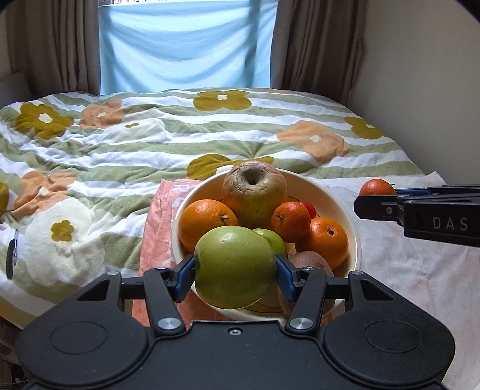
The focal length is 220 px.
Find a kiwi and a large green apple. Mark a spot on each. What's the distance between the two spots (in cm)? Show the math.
Kiwi: pixel (309, 257), depth ≈ 17.7 cm
Large green apple: pixel (237, 265), depth ≈ 11.6 cm
Difference across the image ≈ 6.2 cm
Depth difference = 17.7 - 11.6 = 6.1 cm
Distance = √(difference across the image² + depth difference²) = √(6.2² + 6.1²) = 8.7 cm
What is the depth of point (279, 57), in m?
1.137
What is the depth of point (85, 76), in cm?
96.4
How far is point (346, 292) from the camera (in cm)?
9.0
